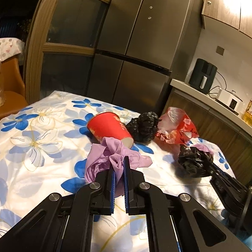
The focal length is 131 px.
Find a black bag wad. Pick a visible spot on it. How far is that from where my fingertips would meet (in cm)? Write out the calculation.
Where the fingertips would meet: pixel (119, 162), depth: about 13.1 cm
Black bag wad: pixel (143, 126), depth: about 30.0 cm
Ahead = object depth - fingertip depth = 30.0 - 13.1 = 16.9 cm
Right of the fingertips: about 5.4 cm
Down from the fingertips: about -4.0 cm
Distance = sqrt(ahead^2 + right^2 + down^2) = sqrt(16.9^2 + 5.4^2 + (-4.0)^2) = 18.2 cm
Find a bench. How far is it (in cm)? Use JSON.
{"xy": [14, 146], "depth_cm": 18.1}
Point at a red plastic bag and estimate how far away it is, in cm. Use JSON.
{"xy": [178, 129], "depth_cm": 30.3}
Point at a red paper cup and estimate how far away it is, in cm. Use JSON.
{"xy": [109, 128], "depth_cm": 24.9}
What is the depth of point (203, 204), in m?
0.197
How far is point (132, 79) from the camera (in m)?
0.906
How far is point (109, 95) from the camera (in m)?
1.075
